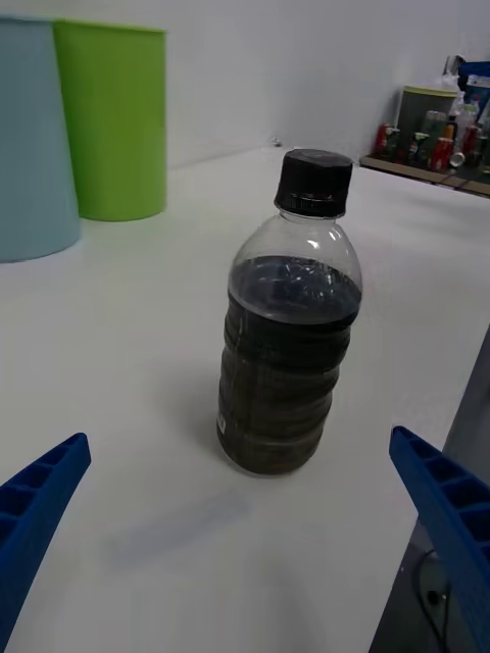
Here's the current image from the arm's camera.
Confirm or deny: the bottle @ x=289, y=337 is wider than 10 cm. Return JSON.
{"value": false}

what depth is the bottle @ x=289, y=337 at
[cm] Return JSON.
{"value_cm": 18.6}

